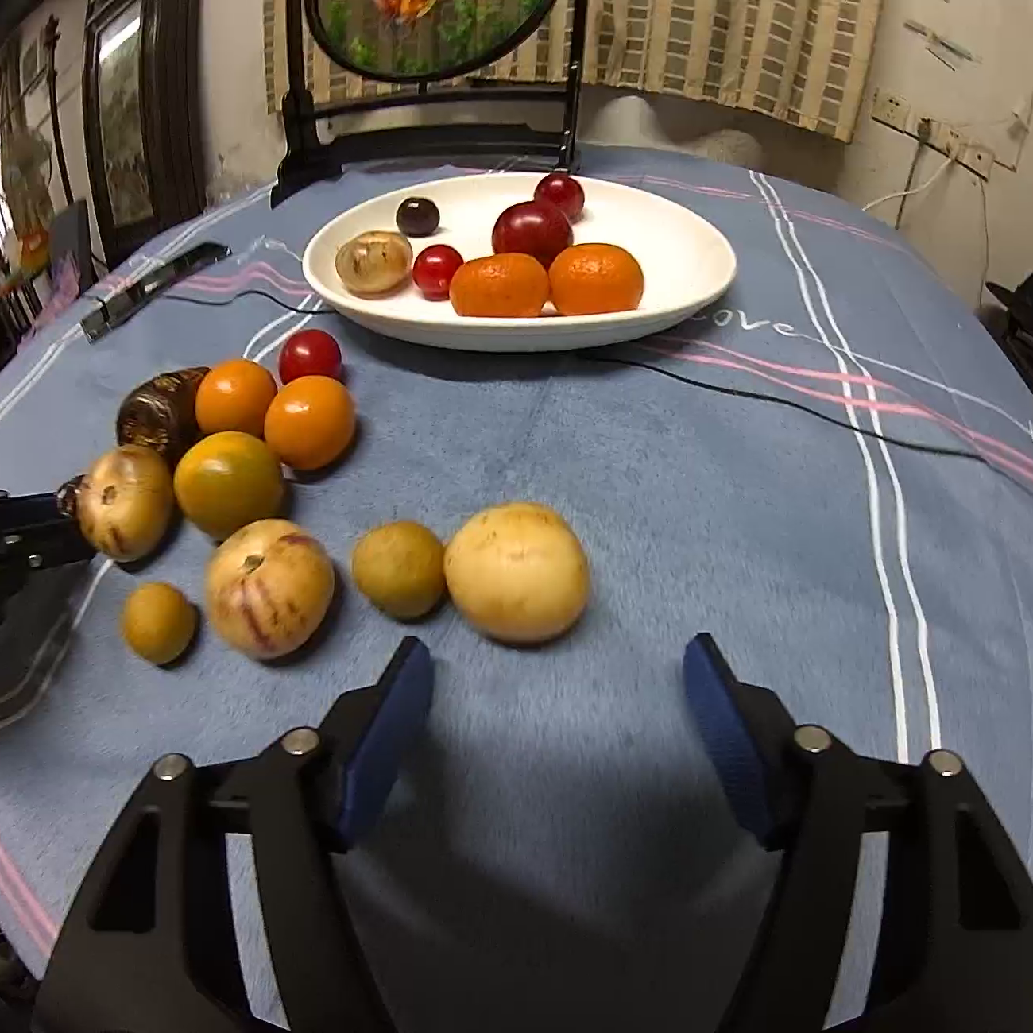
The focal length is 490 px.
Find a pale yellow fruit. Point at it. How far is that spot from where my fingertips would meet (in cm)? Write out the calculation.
Where the fingertips would meet: pixel (562, 653), depth ≈ 12.9 cm
Pale yellow fruit: pixel (399, 575), depth ≈ 12.1 cm
Ahead = object depth - fingertip depth = 12.1 - 12.9 = -0.8 cm
Right of the fingertips ≈ -4.2 cm
Down from the fingertips ≈ -2.2 cm
Straight-line distance = sqrt(ahead^2 + right^2 + down^2) = sqrt((-0.8)^2 + (-4.2)^2 + (-2.2)^2) = 4.8 cm
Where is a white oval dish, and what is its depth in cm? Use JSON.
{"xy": [686, 260], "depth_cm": 26.6}
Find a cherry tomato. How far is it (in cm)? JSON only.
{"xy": [435, 267], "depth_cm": 22.4}
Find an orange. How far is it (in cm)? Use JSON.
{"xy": [593, 277], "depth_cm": 19.7}
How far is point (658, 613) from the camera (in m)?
0.140
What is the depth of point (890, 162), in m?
0.681
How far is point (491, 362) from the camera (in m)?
0.209
